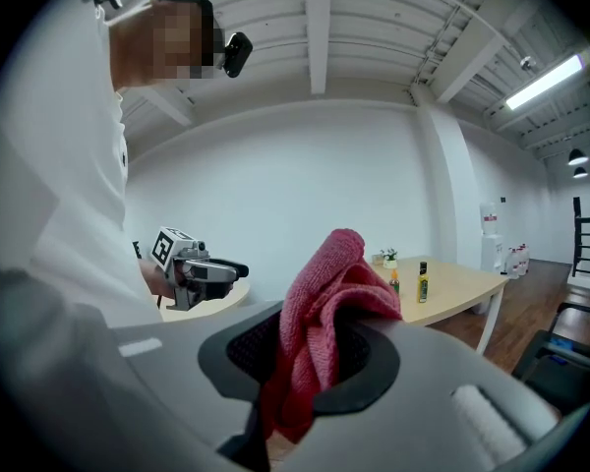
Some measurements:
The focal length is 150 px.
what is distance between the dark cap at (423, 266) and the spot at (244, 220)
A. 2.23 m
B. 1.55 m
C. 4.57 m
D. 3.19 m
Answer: B. 1.55 m
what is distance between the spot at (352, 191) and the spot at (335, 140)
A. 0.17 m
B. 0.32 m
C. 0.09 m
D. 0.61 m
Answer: D. 0.61 m
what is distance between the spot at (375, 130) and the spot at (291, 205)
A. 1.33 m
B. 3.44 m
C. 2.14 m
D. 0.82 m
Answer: A. 1.33 m
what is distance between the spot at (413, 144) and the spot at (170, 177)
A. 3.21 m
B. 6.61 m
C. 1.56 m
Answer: A. 3.21 m
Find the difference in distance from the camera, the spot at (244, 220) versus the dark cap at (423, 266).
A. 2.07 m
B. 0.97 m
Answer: B. 0.97 m
